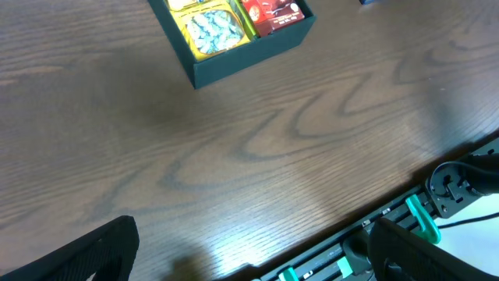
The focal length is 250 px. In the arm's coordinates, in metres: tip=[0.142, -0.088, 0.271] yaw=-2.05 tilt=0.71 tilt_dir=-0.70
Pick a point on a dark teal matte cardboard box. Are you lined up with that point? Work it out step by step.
Dark teal matte cardboard box: at (208, 70)
Where the gripper would land if it went straight down: (213, 208)
Gap right in the picture: about -0.016 m
Gap up in the picture: about 0.192 m
Picture right, in the arm's axes = (cos(yaw), sin(yaw)) = (cos(-2.05), sin(-2.05)) = (-0.461, -0.887)
Picture up, in the arm's axes = (-sin(yaw), cos(yaw)) = (0.887, -0.461)
Move = gap right * picture right + gap up * picture up = -0.016 * (-0.461, -0.887) + 0.192 * (0.887, -0.461) = (0.178, -0.074) m
Target = tip + move = (0.142, -0.088) + (0.178, -0.074) = (0.320, -0.162) m
Distance to move = sqrt(0.178^2 + (-0.074)^2) = 0.193 m
Lined up (within 0.02 m)? 0.193 >= 0.02, so no
